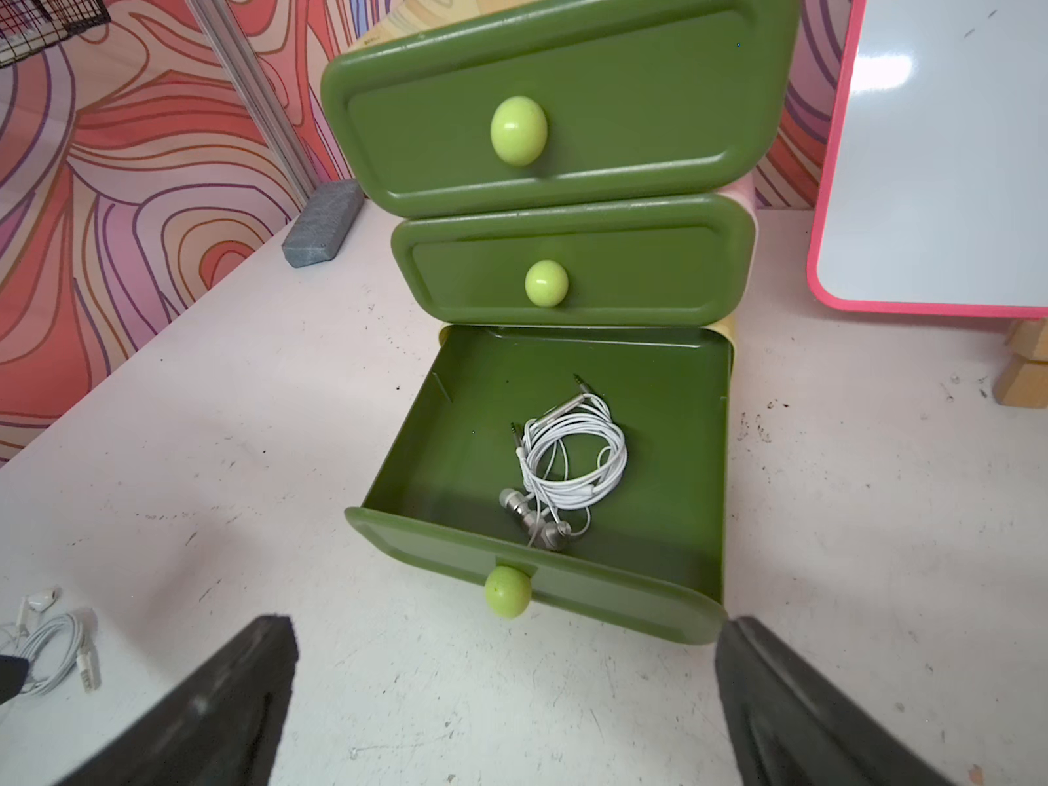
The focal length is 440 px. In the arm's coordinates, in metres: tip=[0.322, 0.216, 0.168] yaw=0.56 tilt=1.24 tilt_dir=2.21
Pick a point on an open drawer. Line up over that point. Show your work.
Open drawer: pixel (673, 505)
Spot straight below the gripper: (588, 752)
Offset right in the image ≈ 0.064 m
Offset up in the image ≈ 0.110 m
Image right, in the arm's axes = (cos(yaw), sin(yaw)) = (cos(0.56), sin(0.56)) = (0.847, 0.531)
Image up, in the arm's axes = (-sin(yaw), cos(yaw)) = (-0.531, 0.847)
Move = offset right × image right + offset up × image up = 0.064 × (0.847, 0.531) + 0.110 × (-0.531, 0.847) = (-0.004, 0.127) m
Target = tip + move = (0.322, 0.216) + (-0.004, 0.127) = (0.318, 0.343) m
Length of the move = √((-0.004)² + 0.127²) = 0.127 m
Lined up before the move (within 0.02 m)? 0.127 ≥ 0.02, so no
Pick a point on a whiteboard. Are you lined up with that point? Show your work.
Whiteboard: pixel (994, 156)
Spot straight below the gripper: (588, 752)
Offset right in the image ≈ 0.237 m
Offset up in the image ≈ 0.203 m
Image right, in the arm's axes = (cos(yaw), sin(yaw)) = (cos(0.56), sin(0.56)) = (0.847, 0.531)
Image up, in the arm's axes = (-sin(yaw), cos(yaw)) = (-0.531, 0.847)
Move = offset right × image right + offset up × image up = 0.237 × (0.847, 0.531) + 0.203 × (-0.531, 0.847) = (0.093, 0.298) m
Target = tip + move = (0.322, 0.216) + (0.093, 0.298) = (0.415, 0.514) m
Length of the move = √(0.093² + 0.298²) = 0.312 m
Lined up (within 0.02 m)? 0.312 ≥ 0.02, so no
